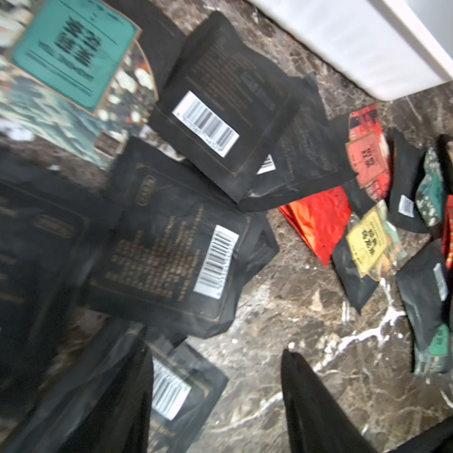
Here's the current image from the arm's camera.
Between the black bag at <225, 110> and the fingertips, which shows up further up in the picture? In the picture, the black bag at <225, 110> appears further up.
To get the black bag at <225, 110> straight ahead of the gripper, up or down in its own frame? Go up.
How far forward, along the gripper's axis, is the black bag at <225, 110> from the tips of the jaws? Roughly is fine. Something like 4 inches.
